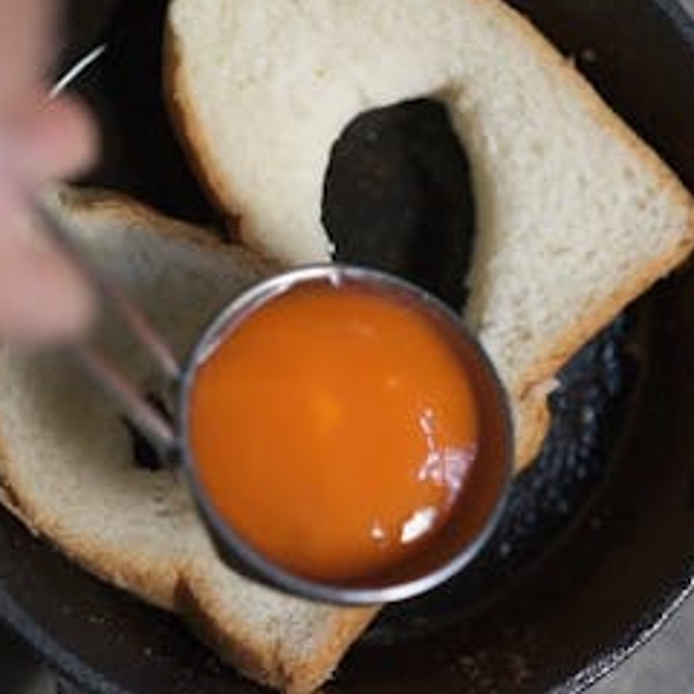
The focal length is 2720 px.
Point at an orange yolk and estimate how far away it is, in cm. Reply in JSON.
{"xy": [333, 429], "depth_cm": 46.8}
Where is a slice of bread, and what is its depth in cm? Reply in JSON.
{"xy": [495, 93], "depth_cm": 53.6}
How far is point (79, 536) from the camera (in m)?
0.511
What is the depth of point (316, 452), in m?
0.467
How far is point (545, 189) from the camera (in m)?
0.534
